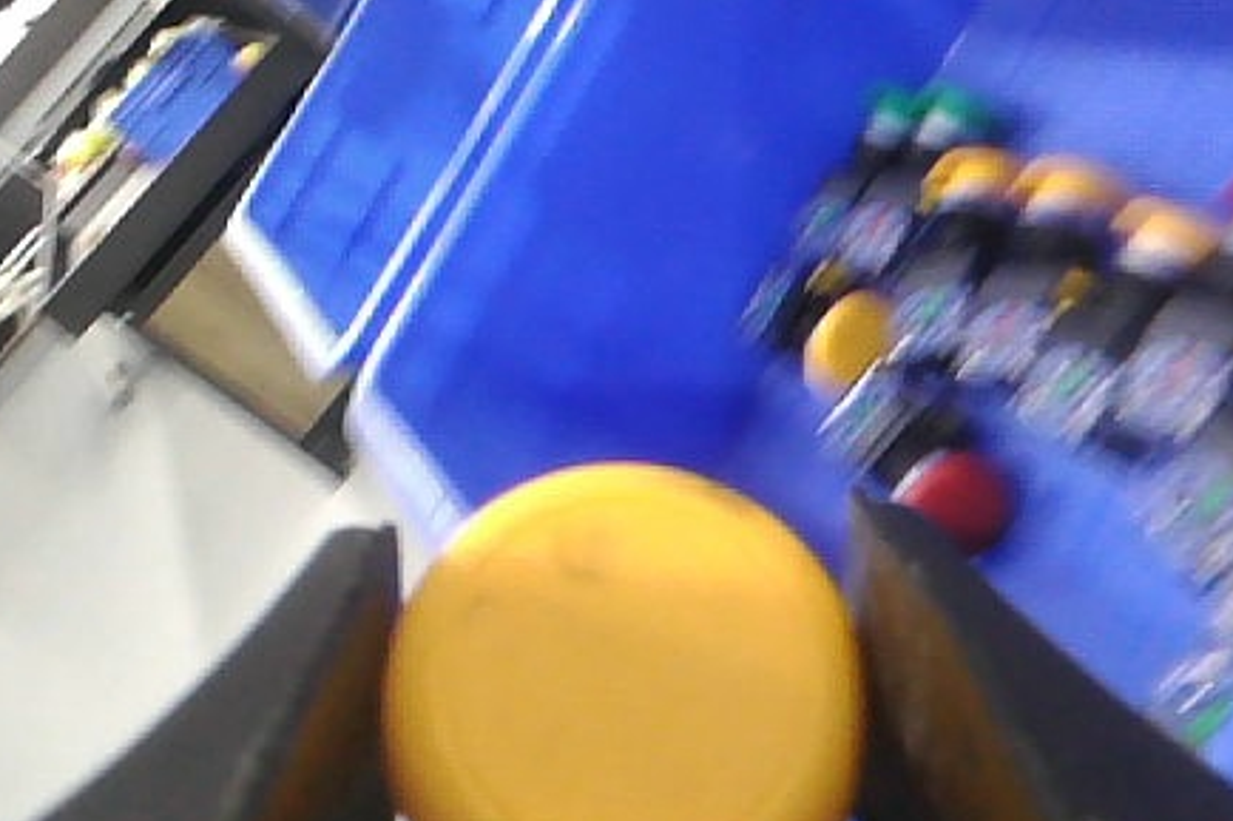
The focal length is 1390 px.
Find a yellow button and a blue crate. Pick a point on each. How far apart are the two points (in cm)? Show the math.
Yellow button: pixel (626, 697), depth ≈ 10.1 cm
Blue crate: pixel (356, 191), depth ≈ 95.2 cm
Gap across the image ≈ 19.0 cm
Depth gap = 95.2 - 10.1 = 85.1 cm
Distance = √(gap across the image² + depth gap²) = √(19.0² + 85.1²) = 87.2 cm
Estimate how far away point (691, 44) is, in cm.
58.5
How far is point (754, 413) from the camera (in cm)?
59.7
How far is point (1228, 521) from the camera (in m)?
0.344
